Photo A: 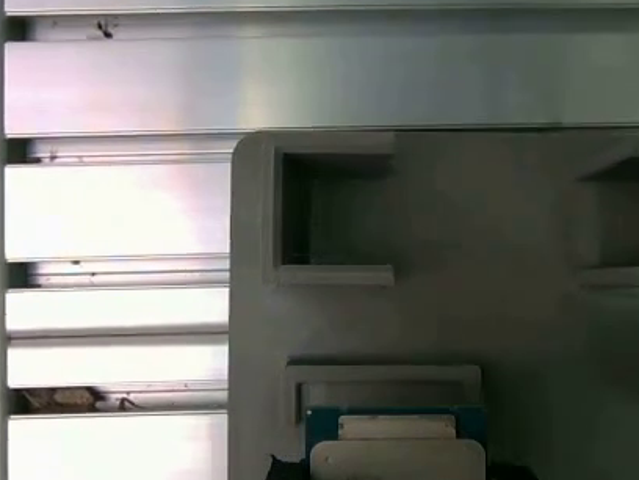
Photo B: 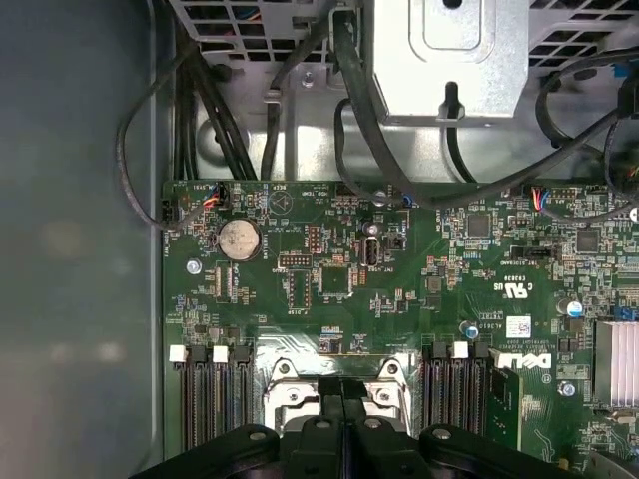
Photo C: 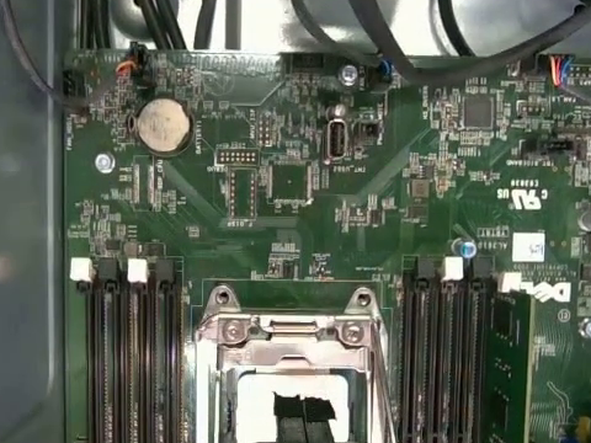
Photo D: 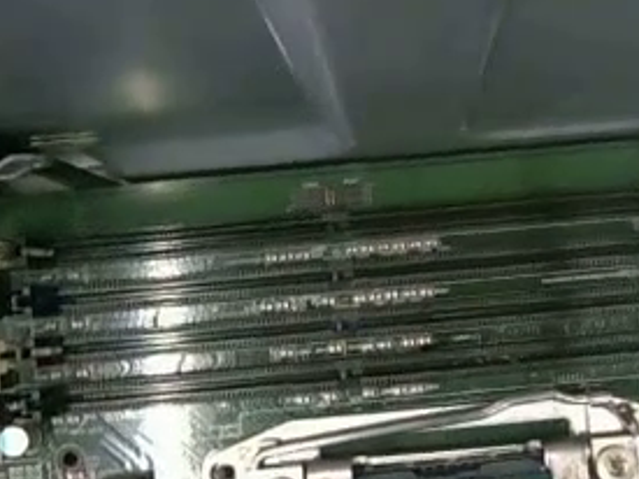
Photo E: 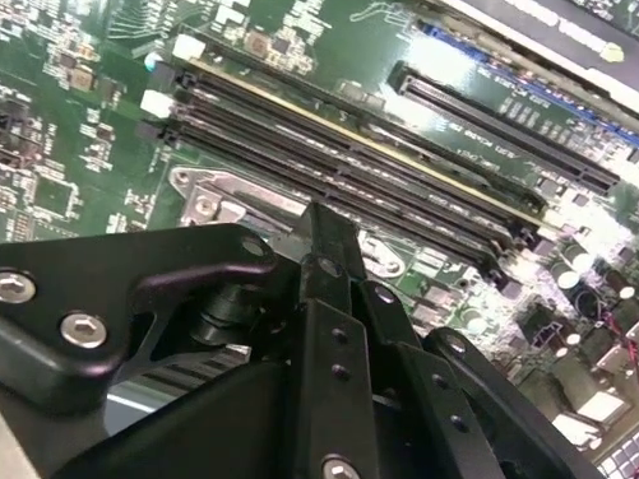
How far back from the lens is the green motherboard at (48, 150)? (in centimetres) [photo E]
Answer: 19.0 cm or so.
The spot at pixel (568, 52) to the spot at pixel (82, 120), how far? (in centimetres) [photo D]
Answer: I get 8.3 cm.
